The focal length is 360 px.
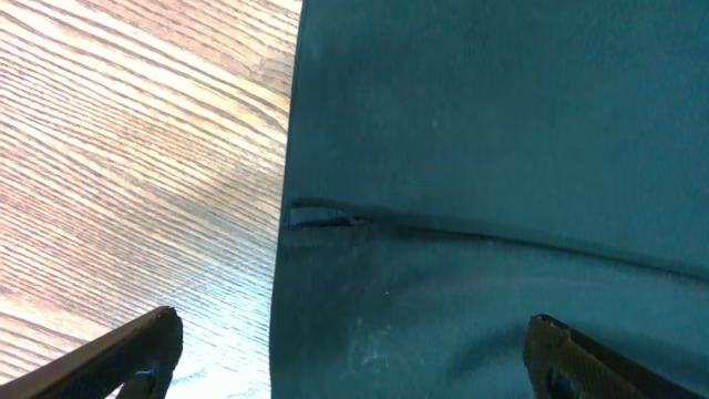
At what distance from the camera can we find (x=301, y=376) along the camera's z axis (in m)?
0.212

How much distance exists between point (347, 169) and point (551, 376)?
0.436 feet

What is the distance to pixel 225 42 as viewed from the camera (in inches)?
7.17

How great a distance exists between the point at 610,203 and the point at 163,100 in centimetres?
24.7

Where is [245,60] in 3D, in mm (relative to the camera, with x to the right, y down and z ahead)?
(-57, -72, 183)

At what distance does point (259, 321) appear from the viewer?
8.11 inches

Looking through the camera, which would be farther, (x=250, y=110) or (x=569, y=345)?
(x=250, y=110)

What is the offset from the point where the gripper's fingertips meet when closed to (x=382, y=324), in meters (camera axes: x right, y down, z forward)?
(0.016, 0.037, 0.111)

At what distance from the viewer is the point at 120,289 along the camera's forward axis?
202mm

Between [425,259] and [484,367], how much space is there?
0.249 feet

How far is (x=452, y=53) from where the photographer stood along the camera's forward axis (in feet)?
0.602

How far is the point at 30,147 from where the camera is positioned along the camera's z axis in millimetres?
189

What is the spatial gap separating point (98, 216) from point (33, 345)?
89 mm

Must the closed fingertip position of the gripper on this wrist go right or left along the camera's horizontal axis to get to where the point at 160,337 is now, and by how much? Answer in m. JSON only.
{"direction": "left", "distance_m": 0.046}

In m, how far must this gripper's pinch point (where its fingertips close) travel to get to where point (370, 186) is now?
0.107

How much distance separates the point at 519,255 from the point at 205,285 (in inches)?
6.96

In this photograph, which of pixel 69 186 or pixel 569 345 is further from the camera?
pixel 69 186

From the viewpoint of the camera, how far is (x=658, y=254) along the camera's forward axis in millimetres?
201

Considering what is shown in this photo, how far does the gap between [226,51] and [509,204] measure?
0.169 m

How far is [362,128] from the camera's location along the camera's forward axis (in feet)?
0.620

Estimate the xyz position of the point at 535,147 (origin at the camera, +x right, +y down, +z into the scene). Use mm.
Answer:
(96, -28, 191)

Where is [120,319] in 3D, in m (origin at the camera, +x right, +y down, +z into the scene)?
(-0.136, 0.068, 0.205)

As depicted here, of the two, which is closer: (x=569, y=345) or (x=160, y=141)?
(x=569, y=345)

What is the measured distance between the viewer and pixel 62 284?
0.661 feet

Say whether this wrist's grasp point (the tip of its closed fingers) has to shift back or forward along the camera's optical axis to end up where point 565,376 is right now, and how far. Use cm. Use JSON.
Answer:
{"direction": "back", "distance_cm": 1.7}
